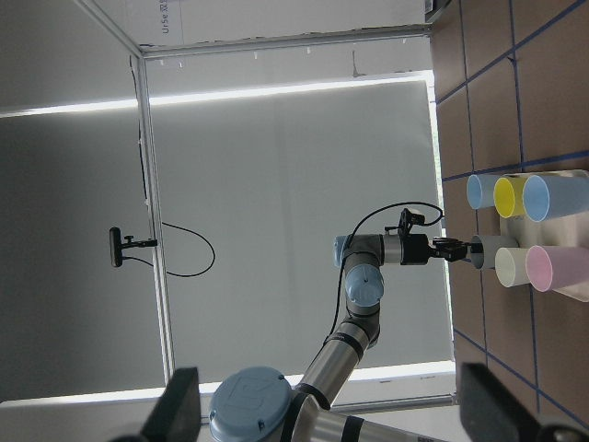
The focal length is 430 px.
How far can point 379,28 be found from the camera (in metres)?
1.381

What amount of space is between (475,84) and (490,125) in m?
0.130

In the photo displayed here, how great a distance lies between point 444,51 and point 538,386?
91.5 cm

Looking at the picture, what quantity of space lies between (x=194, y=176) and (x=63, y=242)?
826 millimetres

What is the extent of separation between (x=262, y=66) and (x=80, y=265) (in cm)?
130.5

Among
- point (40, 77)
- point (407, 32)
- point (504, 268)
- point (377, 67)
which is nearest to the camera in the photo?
point (504, 268)

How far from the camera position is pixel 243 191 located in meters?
1.821

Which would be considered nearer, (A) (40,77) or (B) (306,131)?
(B) (306,131)

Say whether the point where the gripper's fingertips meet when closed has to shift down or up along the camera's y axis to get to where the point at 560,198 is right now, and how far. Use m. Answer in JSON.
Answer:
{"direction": "up", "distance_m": 0.093}

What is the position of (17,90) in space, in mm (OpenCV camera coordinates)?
(-1376, -644, 2102)

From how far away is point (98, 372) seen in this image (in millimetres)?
2120

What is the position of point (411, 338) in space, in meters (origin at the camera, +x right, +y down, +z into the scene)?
(0.483, 0.491, 1.792)

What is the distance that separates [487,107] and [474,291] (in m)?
0.499

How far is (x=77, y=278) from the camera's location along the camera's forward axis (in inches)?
83.03

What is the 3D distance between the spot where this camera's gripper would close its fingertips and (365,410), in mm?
1399

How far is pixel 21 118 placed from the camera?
2091mm

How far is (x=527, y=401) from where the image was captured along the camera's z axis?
3.136ft

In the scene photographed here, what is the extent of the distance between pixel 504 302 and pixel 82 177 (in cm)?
192.6

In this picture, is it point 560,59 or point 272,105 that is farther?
point 272,105

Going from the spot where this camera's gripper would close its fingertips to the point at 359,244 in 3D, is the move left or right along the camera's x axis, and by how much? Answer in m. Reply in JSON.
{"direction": "right", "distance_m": 0.126}

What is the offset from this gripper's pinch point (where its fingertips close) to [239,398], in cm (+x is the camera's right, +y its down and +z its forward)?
(-8.8, 18.1, 41.7)

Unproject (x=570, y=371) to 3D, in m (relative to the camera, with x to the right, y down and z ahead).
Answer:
(0.509, 0.280, 0.791)

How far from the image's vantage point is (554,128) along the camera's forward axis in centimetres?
77.3

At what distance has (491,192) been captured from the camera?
0.907 m

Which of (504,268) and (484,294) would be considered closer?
(504,268)

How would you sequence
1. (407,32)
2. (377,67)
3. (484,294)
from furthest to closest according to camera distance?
(377,67) → (407,32) → (484,294)

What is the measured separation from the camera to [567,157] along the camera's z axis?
0.745 metres
